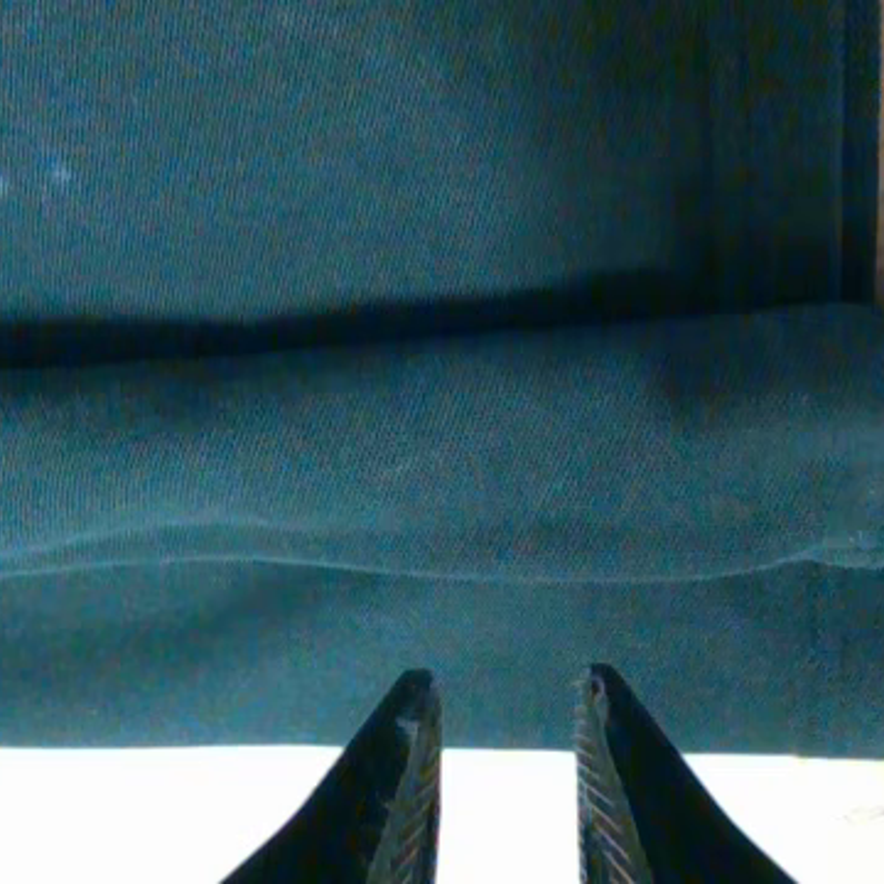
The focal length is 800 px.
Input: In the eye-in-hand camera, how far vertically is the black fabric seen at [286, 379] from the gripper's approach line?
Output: 27 millimetres up.
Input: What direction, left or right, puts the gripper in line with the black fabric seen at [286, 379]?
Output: Left.
